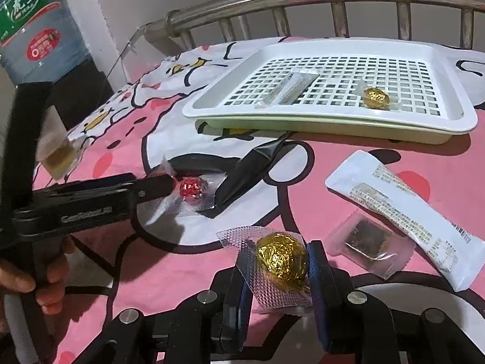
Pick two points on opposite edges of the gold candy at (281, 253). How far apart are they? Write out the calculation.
True span ~ 2.5 cm
Edge pixels: (281, 232), (281, 289)
Span in the image = 289 - 232 = 57 px
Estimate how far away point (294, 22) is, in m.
1.415
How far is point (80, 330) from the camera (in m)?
0.140
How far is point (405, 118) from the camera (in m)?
0.186
